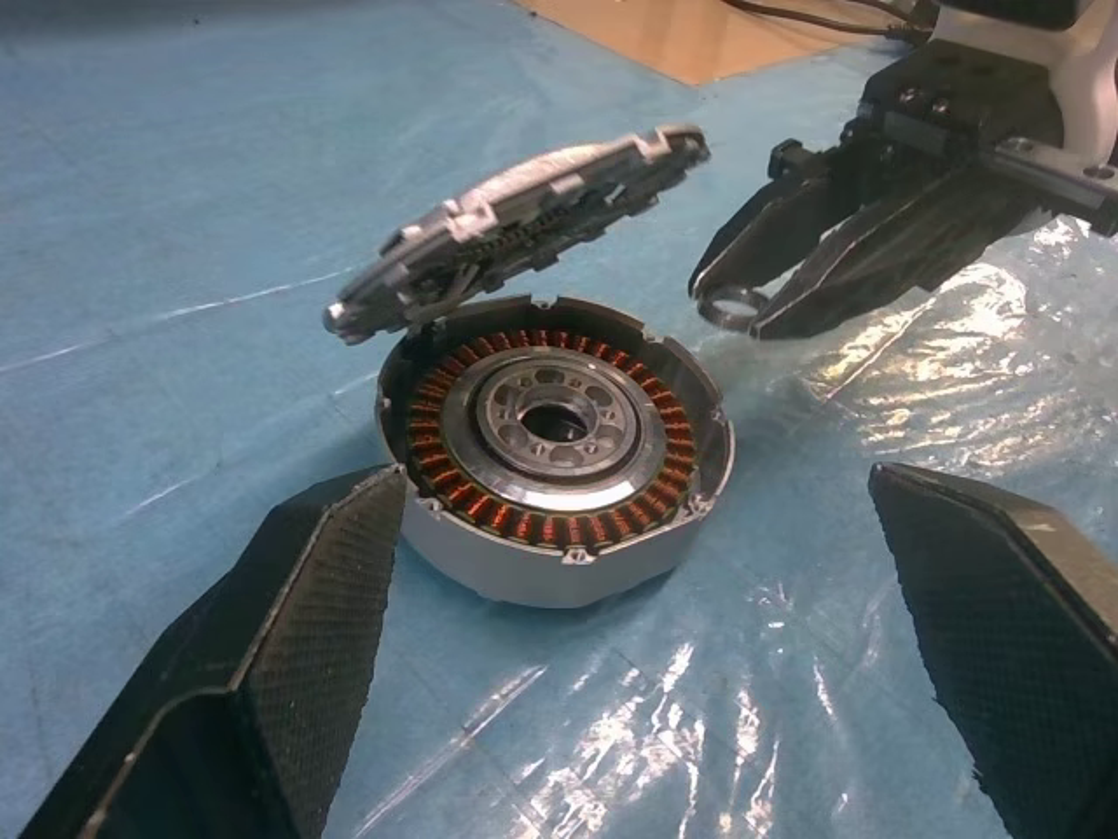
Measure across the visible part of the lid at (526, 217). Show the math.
Real size ≈ 8.8 cm
Edges: (324, 313), (702, 135)
Size in pixels = √((702 - 324)² + (313 - 135)²) = 418 px
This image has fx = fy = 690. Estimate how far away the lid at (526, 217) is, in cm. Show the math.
Depth = focal length × real size / size in pixels = 690 × 8.8 / 418 = 14.5 cm
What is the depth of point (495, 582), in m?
0.159
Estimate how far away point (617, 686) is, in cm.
17.3
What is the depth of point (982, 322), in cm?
31.2
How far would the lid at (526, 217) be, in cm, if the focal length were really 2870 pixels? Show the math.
Depth = focal length × real size / size in pixels = 2870 × 8.8 / 418 = 60.4 cm
